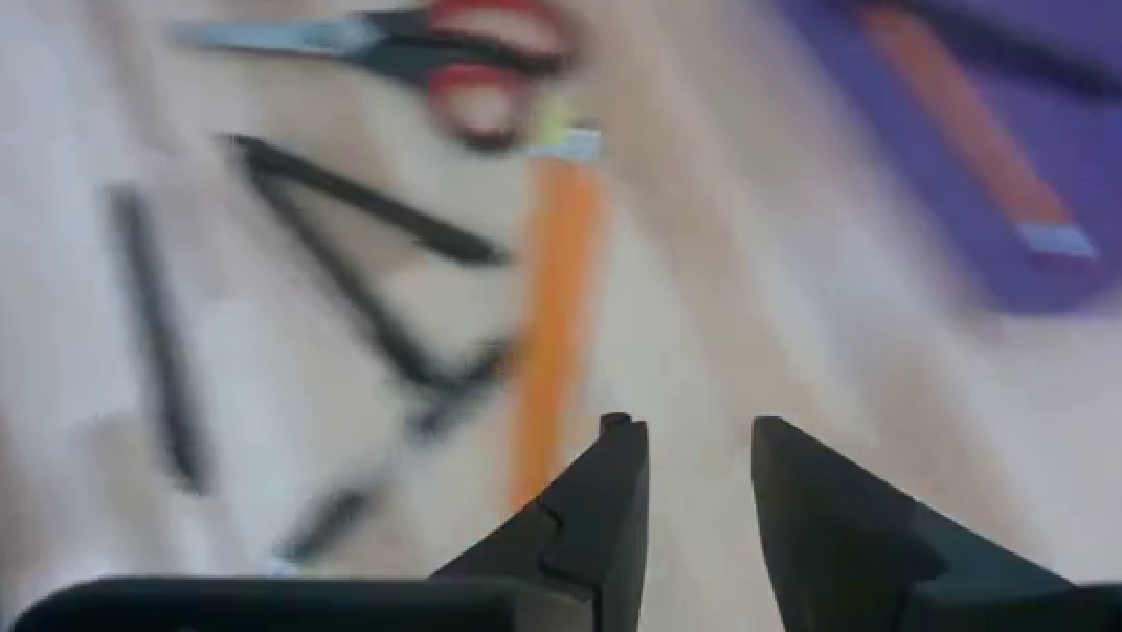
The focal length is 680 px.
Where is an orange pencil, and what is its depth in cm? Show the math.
Pixel: (559, 321)
Opposite edges: (524, 333), (584, 338)
Span in pixels = √((584 - 524)² + (338 - 333)²) = 60 px
Real span ≈ 2.5 cm
Distance from the camera = focal length × real span / span in pixels = 680 × 2.5 / 60 = 28.3 cm
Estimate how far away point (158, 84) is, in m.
0.317
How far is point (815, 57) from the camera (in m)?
0.280
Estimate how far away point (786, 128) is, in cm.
28.1
